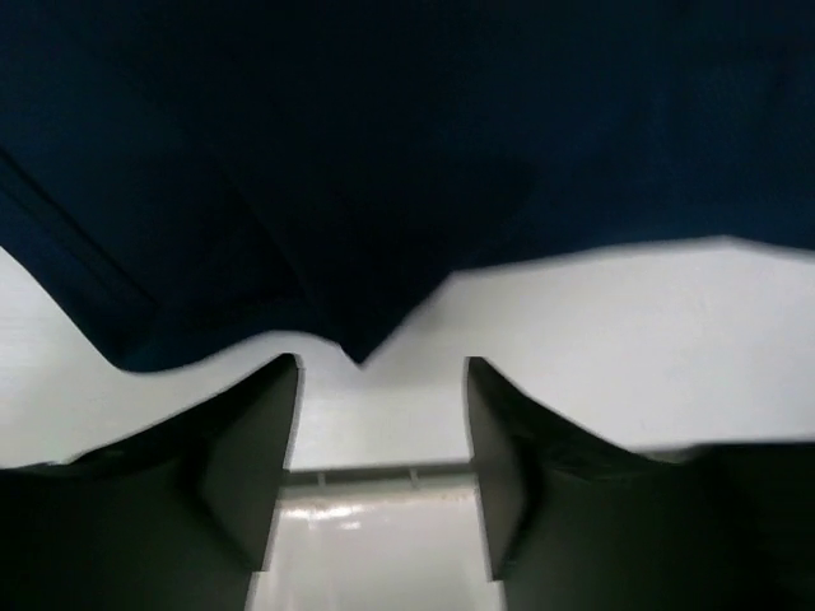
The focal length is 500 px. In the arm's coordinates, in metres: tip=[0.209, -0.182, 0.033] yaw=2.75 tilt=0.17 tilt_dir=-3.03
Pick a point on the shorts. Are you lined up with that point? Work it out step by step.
Shorts: at (408, 140)
Where the gripper would land: (372, 314)
Gap right in the picture: about 0.012 m
Gap up in the picture: about 0.059 m
Picture right, in the arm's axes = (cos(yaw), sin(yaw)) = (cos(2.75), sin(2.75)) = (-0.924, 0.382)
Picture up, in the arm's axes = (-sin(yaw), cos(yaw)) = (-0.382, -0.924)
Move = gap right * picture right + gap up * picture up = 0.012 * (-0.924, 0.382) + 0.059 * (-0.382, -0.924) = (-0.034, -0.050) m
Goal = tip + move = (0.209, -0.182) + (-0.034, -0.050) = (0.175, -0.232) m
Length of the move = sqrt((-0.034)^2 + (-0.050)^2) = 0.060 m
Lined up (within 0.02 m)? 0.060 >= 0.02, so no
